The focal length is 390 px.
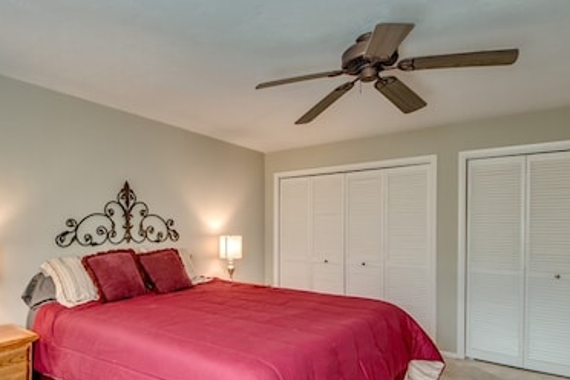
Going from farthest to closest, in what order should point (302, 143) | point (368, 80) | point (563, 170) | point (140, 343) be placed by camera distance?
point (302, 143)
point (563, 170)
point (368, 80)
point (140, 343)

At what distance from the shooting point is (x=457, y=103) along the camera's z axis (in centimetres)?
379

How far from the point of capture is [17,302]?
2.40 metres

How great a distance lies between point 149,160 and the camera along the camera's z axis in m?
3.66

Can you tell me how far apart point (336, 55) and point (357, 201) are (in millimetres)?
2534

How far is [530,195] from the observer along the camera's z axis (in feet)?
13.6

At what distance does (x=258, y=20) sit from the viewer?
2088mm

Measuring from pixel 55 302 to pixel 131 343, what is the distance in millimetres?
977

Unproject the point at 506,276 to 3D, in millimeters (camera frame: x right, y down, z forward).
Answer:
(2045, 863, 4177)

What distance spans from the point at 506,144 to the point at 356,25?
2662 millimetres

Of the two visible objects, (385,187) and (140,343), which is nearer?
(140,343)

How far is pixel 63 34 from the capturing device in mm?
2028

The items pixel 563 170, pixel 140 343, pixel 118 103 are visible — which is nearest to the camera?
pixel 140 343

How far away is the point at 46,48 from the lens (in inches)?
85.0

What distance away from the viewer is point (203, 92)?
3.06m

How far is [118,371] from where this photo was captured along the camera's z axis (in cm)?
182

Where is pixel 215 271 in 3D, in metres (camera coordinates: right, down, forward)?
(-0.85, 0.98, 4.44)

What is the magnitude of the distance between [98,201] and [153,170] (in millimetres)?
723

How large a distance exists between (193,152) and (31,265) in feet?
7.01

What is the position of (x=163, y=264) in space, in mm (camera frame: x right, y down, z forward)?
(-1082, 657, 3194)

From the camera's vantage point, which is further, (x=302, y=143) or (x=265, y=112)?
(x=302, y=143)

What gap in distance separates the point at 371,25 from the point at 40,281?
2687 mm
